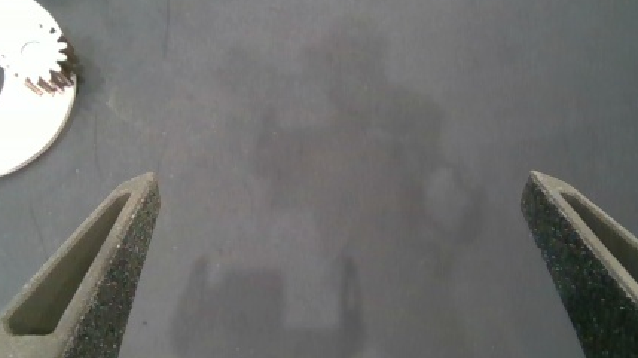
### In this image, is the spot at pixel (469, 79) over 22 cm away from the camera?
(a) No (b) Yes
b

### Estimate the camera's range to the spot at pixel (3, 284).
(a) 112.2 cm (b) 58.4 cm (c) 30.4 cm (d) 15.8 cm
c

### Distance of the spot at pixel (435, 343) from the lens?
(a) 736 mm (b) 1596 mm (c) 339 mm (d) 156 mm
c

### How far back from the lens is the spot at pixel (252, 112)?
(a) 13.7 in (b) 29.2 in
a

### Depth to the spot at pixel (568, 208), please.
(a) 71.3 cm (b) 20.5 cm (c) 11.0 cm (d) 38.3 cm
c

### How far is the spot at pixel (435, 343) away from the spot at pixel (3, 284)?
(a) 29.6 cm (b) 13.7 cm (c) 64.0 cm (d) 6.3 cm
a

